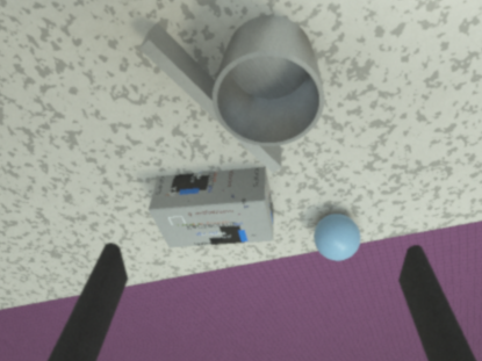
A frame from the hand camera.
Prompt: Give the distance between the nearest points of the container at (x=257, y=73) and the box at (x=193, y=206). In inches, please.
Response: About 2.4 inches.

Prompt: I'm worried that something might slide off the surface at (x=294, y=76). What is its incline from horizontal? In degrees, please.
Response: About 0 deg.

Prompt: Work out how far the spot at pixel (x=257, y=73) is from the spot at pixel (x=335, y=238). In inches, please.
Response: About 5.9 inches.

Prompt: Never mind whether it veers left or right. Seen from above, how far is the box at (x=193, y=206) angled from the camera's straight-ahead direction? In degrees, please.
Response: About 75 deg.

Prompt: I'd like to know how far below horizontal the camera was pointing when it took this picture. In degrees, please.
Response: About 45 deg.

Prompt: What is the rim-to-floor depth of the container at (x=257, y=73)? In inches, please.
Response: About 1.6 inches.

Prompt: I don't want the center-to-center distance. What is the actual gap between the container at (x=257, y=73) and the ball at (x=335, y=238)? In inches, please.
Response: About 4.6 inches.

